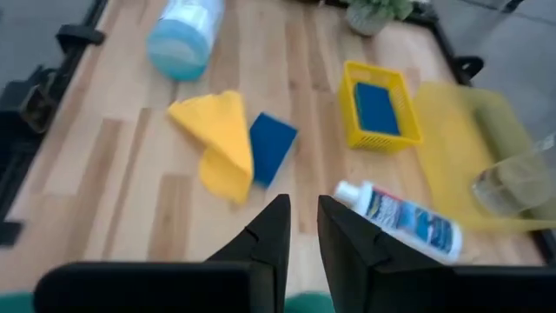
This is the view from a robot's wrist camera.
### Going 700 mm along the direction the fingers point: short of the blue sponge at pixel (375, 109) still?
No

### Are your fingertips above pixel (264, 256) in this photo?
Yes.

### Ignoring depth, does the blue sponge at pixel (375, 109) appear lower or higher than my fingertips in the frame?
The blue sponge at pixel (375, 109) is higher in the frame.

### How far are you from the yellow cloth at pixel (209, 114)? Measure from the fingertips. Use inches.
Distance is 12.4 in.

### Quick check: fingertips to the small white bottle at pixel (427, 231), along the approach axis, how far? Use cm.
About 22.2 cm along the axis.

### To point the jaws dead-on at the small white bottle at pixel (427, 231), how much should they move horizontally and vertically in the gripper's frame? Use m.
Move 0.189 m right and 0.168 m down.

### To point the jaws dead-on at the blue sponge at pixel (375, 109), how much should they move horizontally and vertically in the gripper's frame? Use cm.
It's 15.0 cm right and 3.4 cm down.

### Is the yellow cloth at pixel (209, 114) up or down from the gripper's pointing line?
Shift down.

